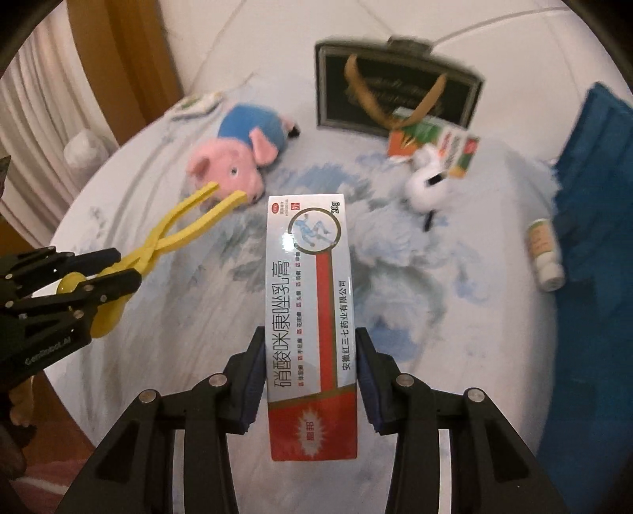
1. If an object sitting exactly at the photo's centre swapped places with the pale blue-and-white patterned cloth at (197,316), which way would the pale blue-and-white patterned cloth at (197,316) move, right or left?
right
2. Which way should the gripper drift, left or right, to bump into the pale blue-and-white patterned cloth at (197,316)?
left
